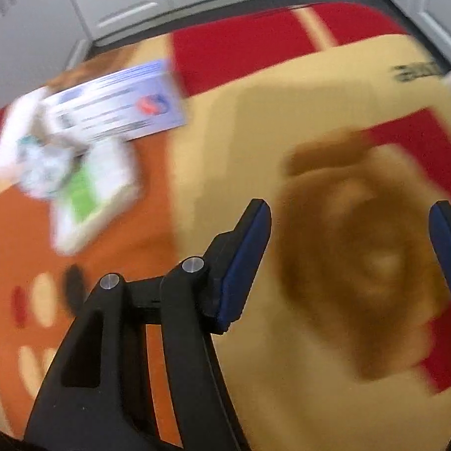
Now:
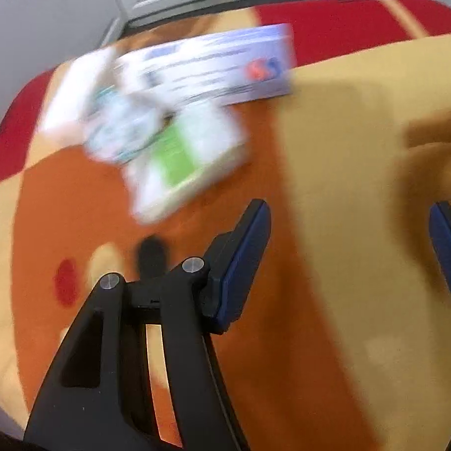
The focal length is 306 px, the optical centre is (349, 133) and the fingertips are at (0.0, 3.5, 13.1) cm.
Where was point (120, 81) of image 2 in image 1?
[43, 124]
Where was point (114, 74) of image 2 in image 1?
[39, 117]
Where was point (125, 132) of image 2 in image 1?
[41, 175]
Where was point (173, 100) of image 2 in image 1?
[86, 138]
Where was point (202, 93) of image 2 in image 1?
[108, 131]
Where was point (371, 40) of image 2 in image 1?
[272, 58]
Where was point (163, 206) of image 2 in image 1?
[75, 240]
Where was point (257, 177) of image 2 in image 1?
[150, 211]
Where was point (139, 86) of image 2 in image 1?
[58, 127]
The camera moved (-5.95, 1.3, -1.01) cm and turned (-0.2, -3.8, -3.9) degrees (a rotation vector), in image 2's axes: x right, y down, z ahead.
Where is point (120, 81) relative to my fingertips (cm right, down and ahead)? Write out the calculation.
In image 1: (43, 124)
Lens distortion: too large to triangulate
Depth ≈ 16.3 cm
Right of the camera ≈ -15.6 cm
Down from the camera ≈ -3.6 cm
From the fingertips = (right, down, depth) - fingertips = (-15.6, -3.6, 16.3) - (0.0, 3.5, 13.1) = (-15.6, -7.1, 3.2) cm
Between the fingers? no
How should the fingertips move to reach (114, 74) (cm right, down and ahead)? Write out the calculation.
In image 1: (39, 117)
Lens distortion: too large to triangulate
Depth ≈ 20.1 cm
Right of the camera ≈ -20.2 cm
Down from the camera ≈ -5.1 cm
From the fingertips = (right, down, depth) - fingertips = (-20.2, -5.1, 20.1) - (0.0, 3.5, 13.1) = (-20.2, -8.6, 7.0) cm
Between the fingers? no
